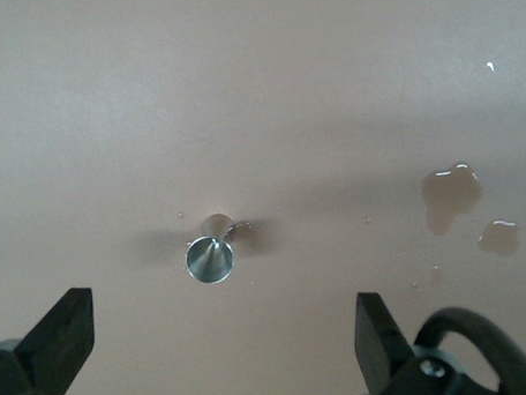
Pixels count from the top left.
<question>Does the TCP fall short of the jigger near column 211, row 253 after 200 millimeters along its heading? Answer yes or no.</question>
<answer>yes</answer>
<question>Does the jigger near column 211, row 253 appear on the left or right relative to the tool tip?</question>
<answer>left</answer>
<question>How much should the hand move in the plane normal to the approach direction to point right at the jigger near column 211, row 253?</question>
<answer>32 millimeters left, 74 millimeters down</answer>
